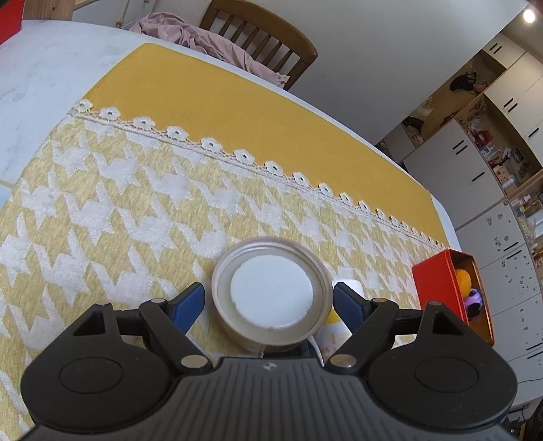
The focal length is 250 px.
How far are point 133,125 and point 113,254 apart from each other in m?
0.122

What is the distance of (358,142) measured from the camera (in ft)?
1.389

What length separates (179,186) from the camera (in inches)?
7.46

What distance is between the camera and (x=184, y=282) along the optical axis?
0.157 m

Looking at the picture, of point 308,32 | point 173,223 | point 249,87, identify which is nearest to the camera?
point 173,223

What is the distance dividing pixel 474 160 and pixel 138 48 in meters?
2.463

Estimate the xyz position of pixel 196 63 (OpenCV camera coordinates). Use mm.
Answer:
(-100, -224, 287)

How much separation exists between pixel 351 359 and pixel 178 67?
13.54 inches

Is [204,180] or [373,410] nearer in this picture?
[373,410]

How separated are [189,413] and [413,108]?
143.6 centimetres

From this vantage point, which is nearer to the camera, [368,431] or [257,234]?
[368,431]

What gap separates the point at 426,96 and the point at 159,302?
55.57 inches

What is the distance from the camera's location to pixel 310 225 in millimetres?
247

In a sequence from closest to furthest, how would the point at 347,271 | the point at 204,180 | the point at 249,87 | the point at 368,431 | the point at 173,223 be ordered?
the point at 368,431 < the point at 173,223 < the point at 204,180 < the point at 347,271 < the point at 249,87

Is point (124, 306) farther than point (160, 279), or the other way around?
point (160, 279)

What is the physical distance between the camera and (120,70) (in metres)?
0.213

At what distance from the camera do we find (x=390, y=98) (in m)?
1.028

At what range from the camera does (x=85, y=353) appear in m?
0.051

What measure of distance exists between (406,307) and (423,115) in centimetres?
304.8

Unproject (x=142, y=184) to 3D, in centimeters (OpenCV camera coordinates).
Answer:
(-9.5, -3.2, 17.3)

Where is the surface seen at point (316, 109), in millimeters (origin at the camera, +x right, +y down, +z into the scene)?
(81, -202, 401)

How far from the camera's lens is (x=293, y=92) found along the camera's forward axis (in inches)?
40.24

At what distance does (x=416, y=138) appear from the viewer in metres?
2.358
